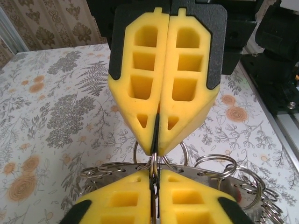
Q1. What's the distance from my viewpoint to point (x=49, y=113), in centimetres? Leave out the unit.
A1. 41

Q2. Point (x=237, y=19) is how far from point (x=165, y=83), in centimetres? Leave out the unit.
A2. 7

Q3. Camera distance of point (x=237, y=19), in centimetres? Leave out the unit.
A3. 11

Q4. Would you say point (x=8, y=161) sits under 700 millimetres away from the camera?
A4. Yes

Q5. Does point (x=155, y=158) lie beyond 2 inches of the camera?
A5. Yes

